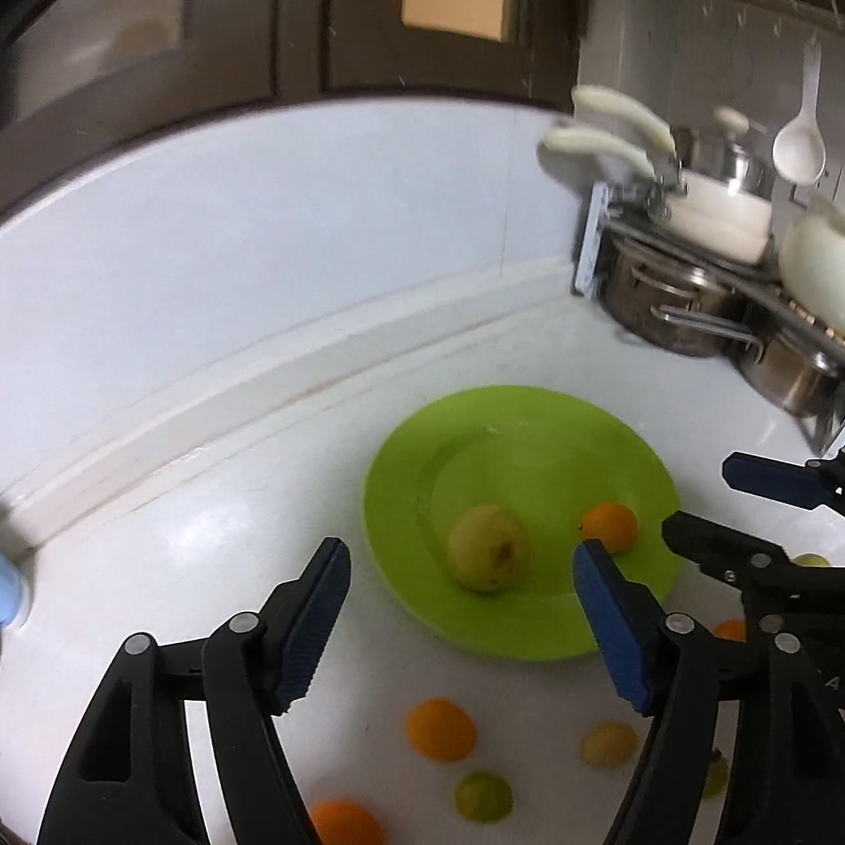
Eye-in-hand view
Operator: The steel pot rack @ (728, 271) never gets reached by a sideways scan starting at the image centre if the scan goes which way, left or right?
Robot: Left.
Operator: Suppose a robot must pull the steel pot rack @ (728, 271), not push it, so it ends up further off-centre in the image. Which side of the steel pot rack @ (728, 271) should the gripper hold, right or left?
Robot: Right.
